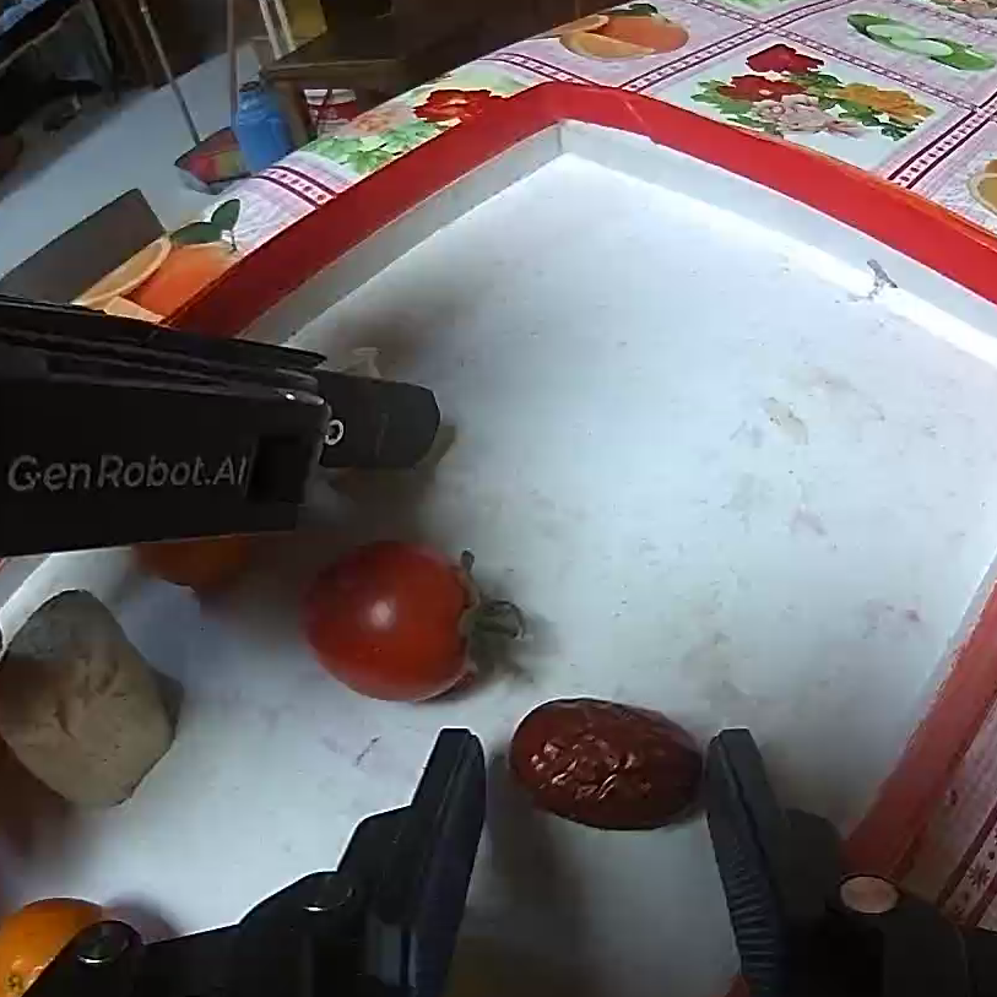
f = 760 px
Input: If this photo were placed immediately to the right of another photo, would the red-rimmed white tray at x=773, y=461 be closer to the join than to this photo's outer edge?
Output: No
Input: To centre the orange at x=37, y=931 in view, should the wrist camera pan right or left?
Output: Left
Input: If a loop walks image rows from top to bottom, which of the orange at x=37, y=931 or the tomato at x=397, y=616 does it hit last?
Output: The orange
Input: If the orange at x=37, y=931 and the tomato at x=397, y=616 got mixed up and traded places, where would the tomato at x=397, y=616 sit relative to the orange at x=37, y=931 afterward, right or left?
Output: Left
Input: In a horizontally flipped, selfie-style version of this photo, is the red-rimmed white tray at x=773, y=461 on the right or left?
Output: Left
